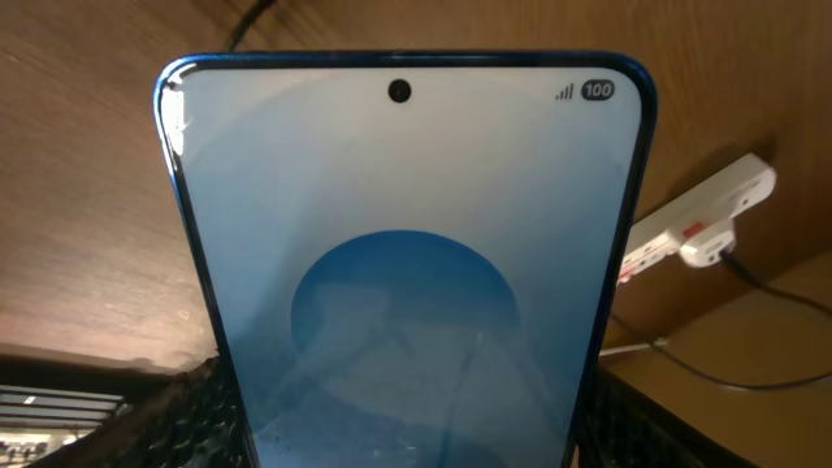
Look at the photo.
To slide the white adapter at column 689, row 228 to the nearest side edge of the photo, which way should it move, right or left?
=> right
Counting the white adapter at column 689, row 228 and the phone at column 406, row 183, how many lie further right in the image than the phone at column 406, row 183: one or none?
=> one
